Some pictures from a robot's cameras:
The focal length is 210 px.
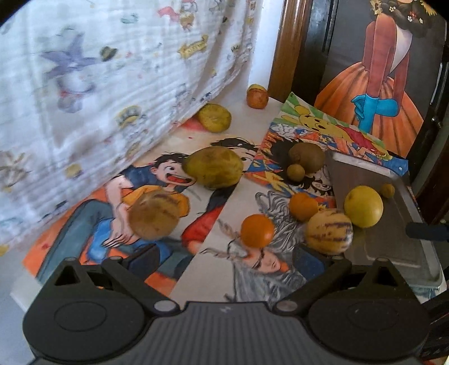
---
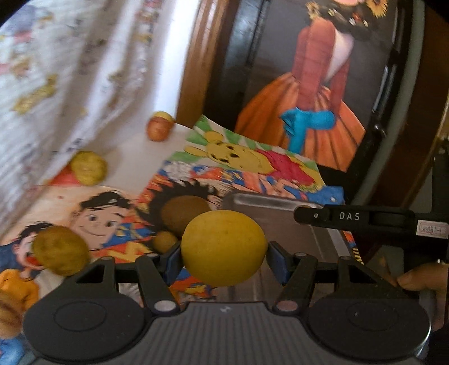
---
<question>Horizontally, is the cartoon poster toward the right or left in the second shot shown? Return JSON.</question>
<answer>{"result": "right"}</answer>
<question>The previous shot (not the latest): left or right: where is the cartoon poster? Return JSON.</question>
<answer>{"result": "right"}</answer>
